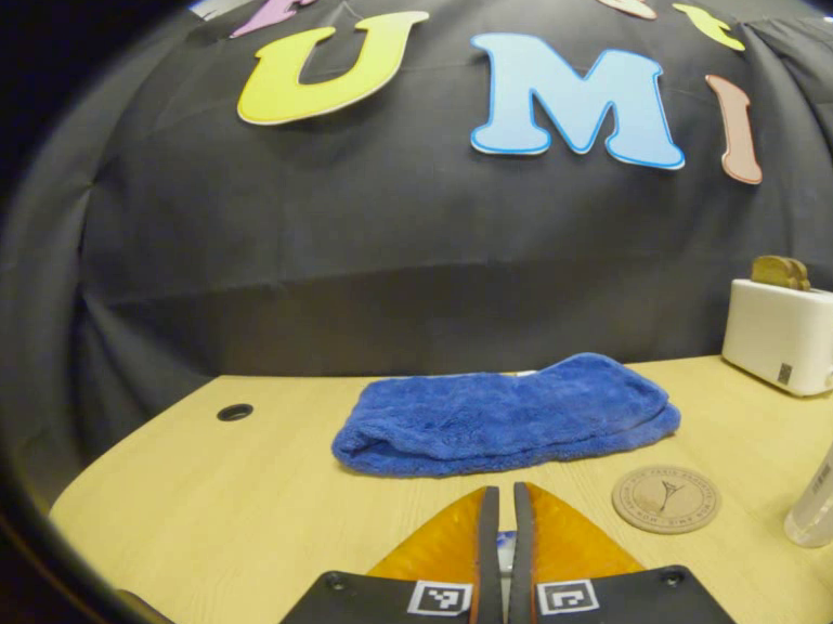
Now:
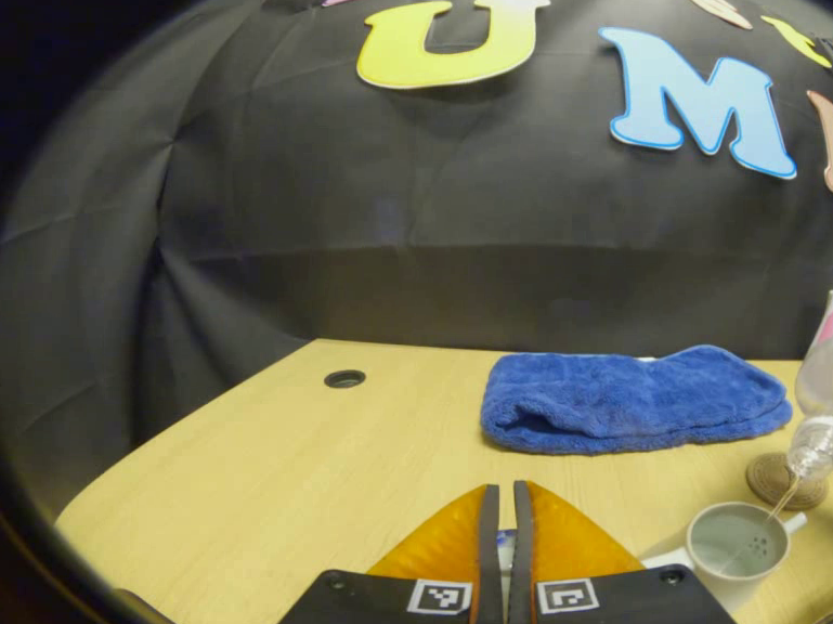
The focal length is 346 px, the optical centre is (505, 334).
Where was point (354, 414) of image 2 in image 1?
[239, 445]
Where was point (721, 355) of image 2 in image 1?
[602, 363]
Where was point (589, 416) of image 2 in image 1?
[434, 439]
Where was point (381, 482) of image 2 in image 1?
[248, 507]
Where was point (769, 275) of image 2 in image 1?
[660, 272]
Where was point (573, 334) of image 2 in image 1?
[449, 353]
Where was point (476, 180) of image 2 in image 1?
[340, 208]
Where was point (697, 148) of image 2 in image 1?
[567, 149]
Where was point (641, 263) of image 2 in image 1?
[511, 275]
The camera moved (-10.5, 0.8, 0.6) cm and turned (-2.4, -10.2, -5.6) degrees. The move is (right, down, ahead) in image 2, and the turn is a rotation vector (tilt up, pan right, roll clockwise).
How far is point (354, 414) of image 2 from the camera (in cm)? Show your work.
Same point in image 1: (239, 445)
Lens distortion: too large to triangulate
Estimated depth ≈ 35.8 cm
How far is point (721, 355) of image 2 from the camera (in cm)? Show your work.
Same point in image 1: (602, 363)
Lens distortion: too large to triangulate
Estimated depth ≈ 44.2 cm
